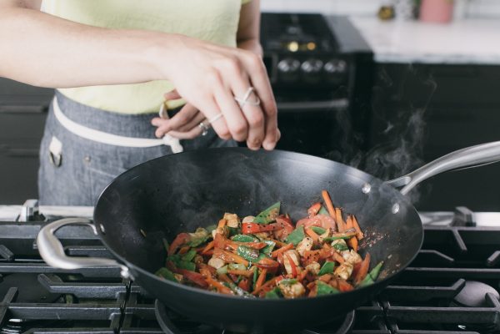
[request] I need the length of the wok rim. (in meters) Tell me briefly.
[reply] close to 0.324 meters
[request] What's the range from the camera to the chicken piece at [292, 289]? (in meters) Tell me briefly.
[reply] Maybe 0.940 meters.
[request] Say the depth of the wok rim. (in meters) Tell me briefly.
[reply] Roughly 0.826 meters.
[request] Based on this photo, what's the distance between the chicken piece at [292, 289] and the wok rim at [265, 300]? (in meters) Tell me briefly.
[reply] It's about 0.118 meters.
